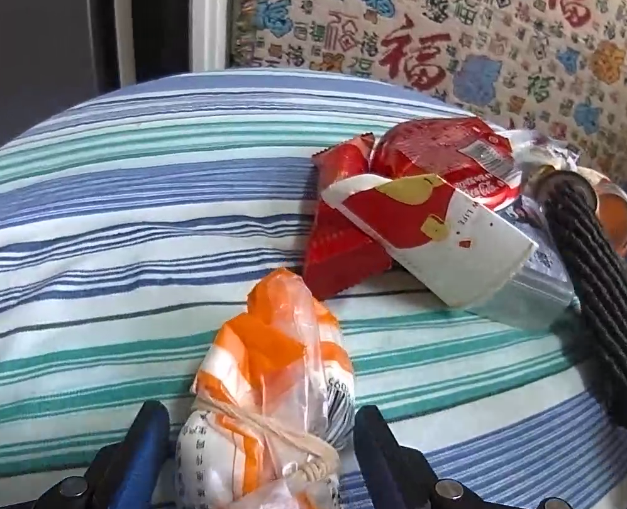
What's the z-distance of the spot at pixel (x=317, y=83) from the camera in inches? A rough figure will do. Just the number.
16
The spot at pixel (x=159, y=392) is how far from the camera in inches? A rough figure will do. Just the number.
5
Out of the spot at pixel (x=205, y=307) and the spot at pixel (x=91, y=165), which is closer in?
spot at pixel (x=205, y=307)
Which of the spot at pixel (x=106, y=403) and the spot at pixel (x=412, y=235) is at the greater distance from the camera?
spot at pixel (x=412, y=235)
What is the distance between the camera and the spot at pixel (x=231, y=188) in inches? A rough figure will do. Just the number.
9
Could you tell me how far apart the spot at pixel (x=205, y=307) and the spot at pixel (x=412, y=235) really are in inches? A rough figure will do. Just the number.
3
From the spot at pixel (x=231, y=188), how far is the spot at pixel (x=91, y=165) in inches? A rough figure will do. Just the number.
4
